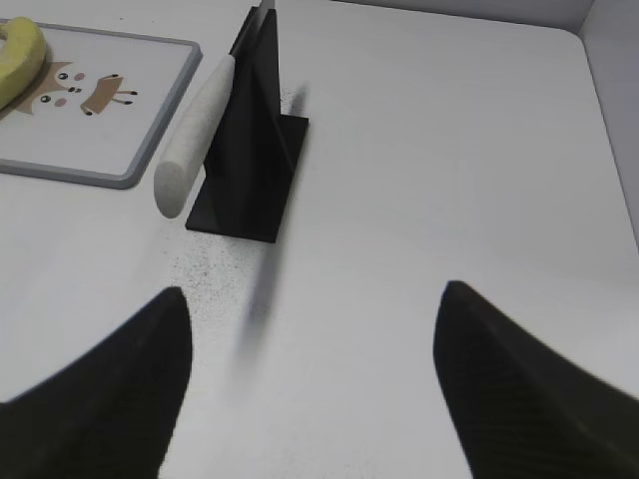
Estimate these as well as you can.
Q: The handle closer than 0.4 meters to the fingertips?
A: Yes.
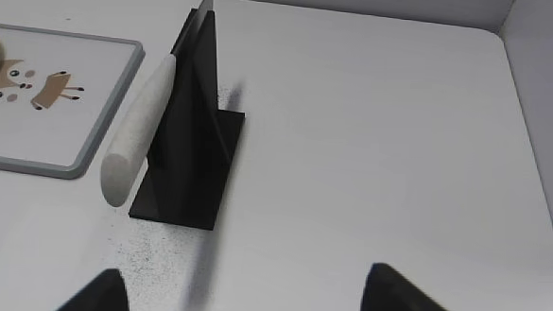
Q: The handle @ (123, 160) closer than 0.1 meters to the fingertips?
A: No.
